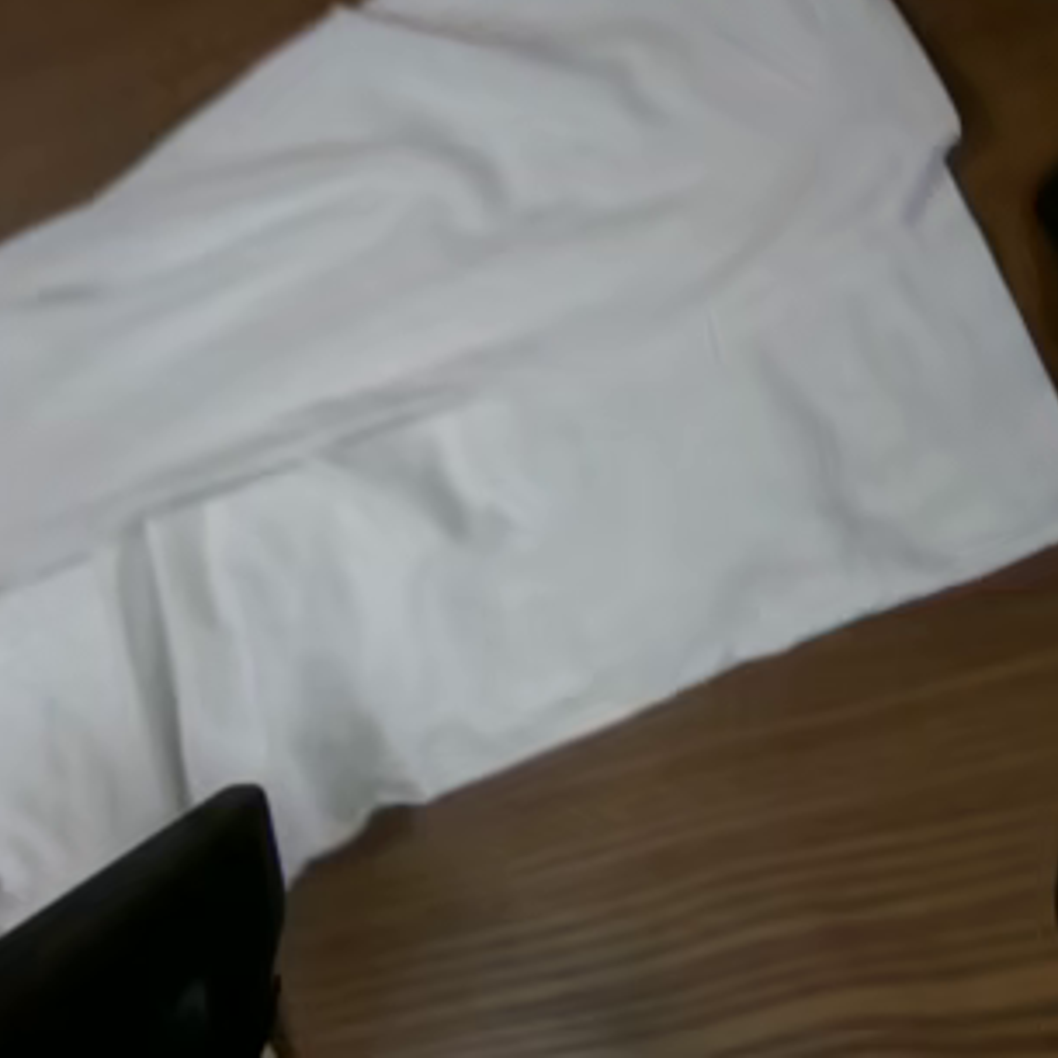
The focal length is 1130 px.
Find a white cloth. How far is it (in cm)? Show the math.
Pixel: (508, 393)
Edge pixels: (180, 134), (457, 781)
Apparent size = √((457 − 180)² + (781 − 134)²) = 704 px
True size ≈ 30.1 cm
Depth = focal length × true size ÷ apparent size = 1130 × 30.1 ÷ 704 = 48.3 cm
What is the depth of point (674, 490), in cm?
43.8
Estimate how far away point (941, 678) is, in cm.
41.5
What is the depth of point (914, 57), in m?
0.42
